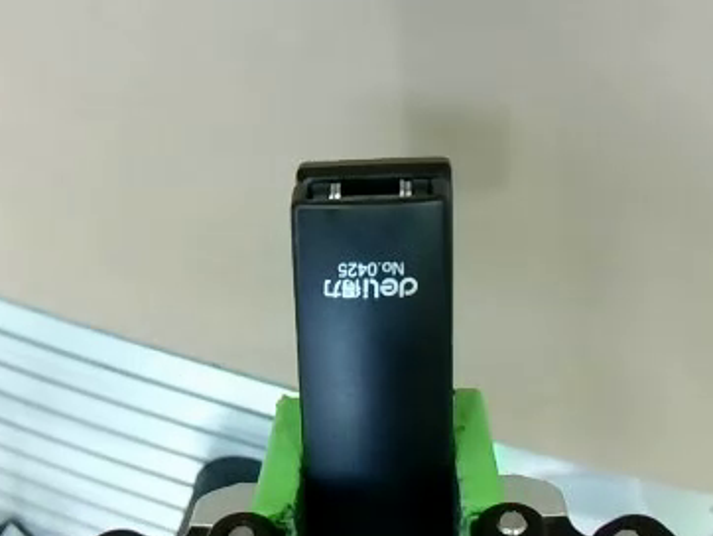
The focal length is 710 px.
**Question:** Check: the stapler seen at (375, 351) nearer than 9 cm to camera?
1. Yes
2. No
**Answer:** 2

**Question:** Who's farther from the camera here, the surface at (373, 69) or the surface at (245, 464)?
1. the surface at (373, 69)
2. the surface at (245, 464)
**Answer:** 2

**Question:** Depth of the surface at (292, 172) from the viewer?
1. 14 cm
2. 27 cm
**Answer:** 2

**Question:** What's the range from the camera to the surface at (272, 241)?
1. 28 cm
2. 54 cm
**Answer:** 1

